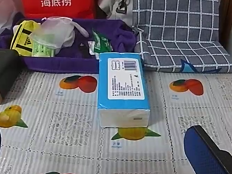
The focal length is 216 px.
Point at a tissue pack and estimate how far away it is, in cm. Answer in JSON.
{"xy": [123, 88], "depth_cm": 38.4}
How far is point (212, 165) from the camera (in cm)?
7.5
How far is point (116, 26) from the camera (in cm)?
62.6
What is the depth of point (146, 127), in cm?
38.2
